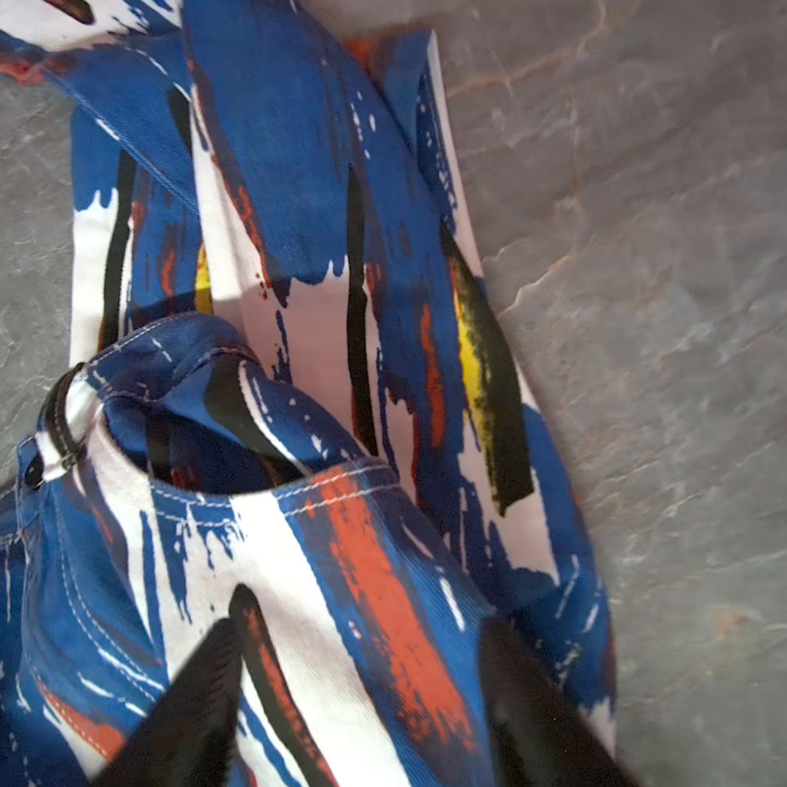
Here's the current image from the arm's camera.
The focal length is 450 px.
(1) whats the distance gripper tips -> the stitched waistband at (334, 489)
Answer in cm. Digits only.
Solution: 5.7
